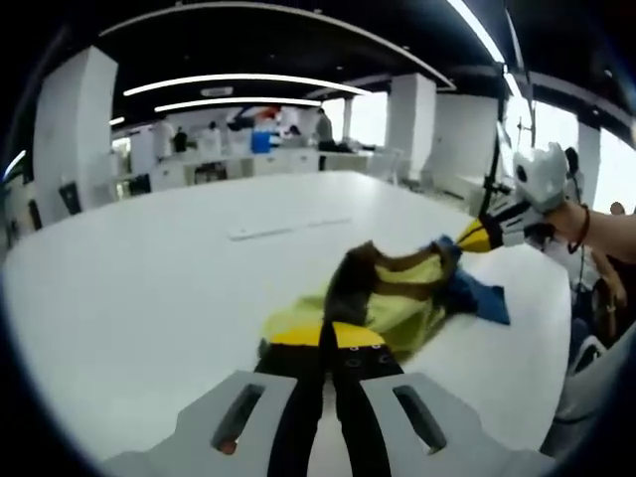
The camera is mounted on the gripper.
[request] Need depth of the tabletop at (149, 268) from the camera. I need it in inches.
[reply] 10.7 inches
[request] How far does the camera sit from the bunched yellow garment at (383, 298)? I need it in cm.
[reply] 17.0 centimetres
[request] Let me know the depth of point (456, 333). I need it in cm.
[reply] 20.4 centimetres
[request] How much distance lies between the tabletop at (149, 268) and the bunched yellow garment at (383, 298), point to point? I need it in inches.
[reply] 14.7 inches
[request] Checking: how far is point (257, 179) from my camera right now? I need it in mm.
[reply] 904 millimetres
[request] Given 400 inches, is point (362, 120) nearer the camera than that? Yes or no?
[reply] Yes
